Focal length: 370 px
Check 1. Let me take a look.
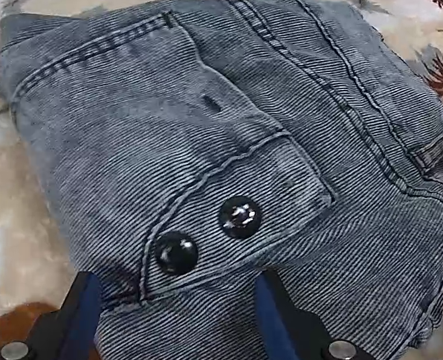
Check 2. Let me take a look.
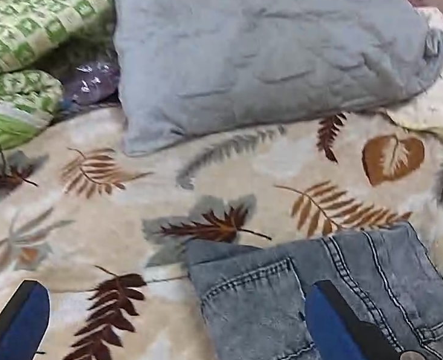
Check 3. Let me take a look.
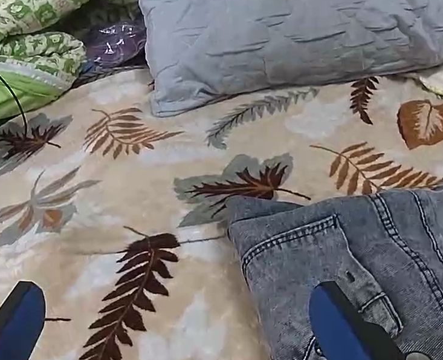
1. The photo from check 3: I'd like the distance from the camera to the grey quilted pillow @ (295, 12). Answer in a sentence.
The grey quilted pillow @ (295, 12) appears at a camera distance of 22.0 inches.
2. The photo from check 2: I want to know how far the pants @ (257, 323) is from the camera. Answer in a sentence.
The pants @ (257, 323) is at a depth of 11.5 inches.
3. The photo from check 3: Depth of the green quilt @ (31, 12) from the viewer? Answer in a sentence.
The camera sees the green quilt @ (31, 12) at a depth of 22.3 inches.
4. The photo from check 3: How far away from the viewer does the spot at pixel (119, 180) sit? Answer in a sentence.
Relative to the camera, the spot at pixel (119, 180) sits at a depth of 18.3 inches.
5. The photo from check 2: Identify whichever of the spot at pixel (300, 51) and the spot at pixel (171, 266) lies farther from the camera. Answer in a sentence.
Comparing the spot at pixel (171, 266) and the spot at pixel (300, 51), the more distant object is the spot at pixel (300, 51).
